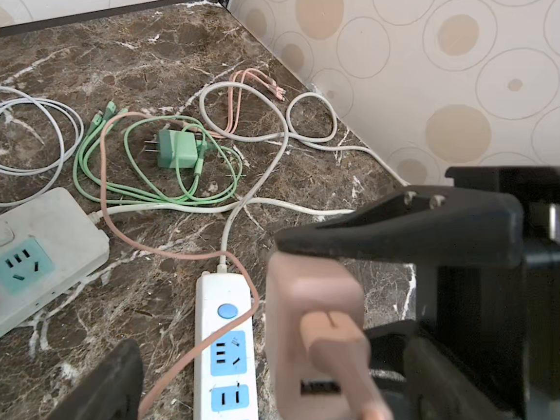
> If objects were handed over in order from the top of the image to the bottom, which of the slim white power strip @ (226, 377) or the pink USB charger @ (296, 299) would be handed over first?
the pink USB charger
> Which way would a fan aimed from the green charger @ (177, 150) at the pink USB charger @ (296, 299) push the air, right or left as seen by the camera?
right
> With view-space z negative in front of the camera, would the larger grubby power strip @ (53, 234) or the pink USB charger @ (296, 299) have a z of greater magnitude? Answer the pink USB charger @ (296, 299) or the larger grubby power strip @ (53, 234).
the larger grubby power strip
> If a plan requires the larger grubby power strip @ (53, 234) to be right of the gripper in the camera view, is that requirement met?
no
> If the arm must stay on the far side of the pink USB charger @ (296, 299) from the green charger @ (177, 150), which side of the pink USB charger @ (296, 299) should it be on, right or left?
right
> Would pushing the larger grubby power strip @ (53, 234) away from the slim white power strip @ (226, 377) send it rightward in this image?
no
